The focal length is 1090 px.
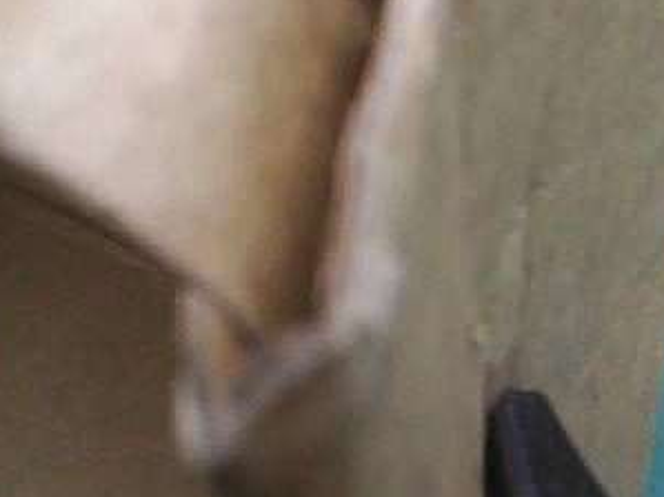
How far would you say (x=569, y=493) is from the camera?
0.095m

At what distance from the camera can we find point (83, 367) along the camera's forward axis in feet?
0.708

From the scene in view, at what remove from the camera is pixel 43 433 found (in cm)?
21.7

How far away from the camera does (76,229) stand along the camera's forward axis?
0.216m

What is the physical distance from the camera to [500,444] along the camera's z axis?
0.104 meters

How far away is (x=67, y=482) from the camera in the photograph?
215mm

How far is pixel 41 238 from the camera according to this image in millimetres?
218
